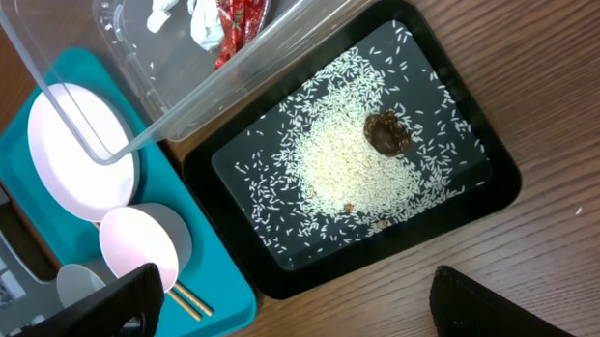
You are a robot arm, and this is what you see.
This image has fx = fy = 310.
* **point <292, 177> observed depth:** 33.5 centimetres.
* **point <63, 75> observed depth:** 39.3 centimetres.
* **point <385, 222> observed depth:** 31.5 centimetres.
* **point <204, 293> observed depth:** 42.6 centimetres.
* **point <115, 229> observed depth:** 39.6 centimetres.
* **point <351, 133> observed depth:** 29.9 centimetres.
